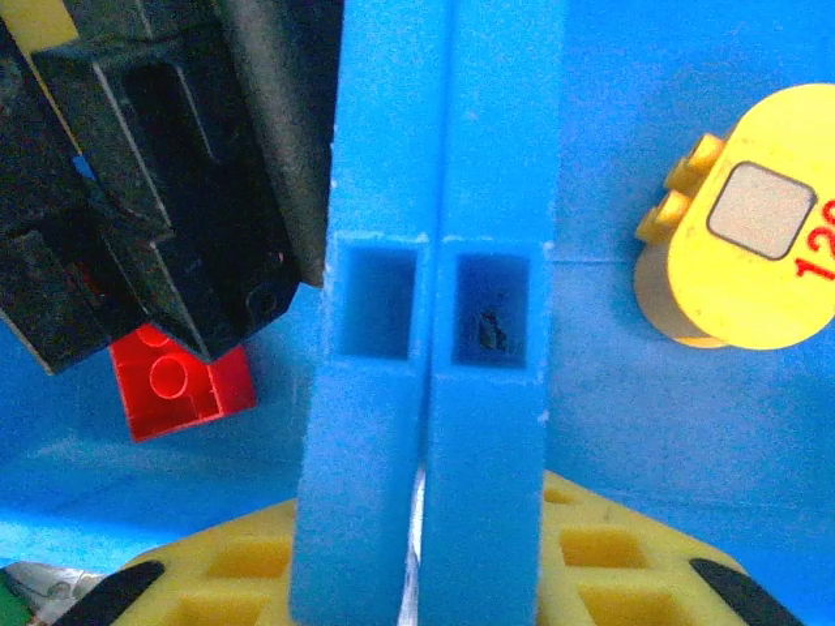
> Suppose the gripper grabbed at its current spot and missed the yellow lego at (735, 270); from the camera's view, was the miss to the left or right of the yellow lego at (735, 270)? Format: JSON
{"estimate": "left"}
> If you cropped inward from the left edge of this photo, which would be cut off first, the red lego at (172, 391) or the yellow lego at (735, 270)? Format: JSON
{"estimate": "the red lego"}
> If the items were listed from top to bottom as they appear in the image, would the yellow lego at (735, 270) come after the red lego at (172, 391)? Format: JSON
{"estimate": "no"}
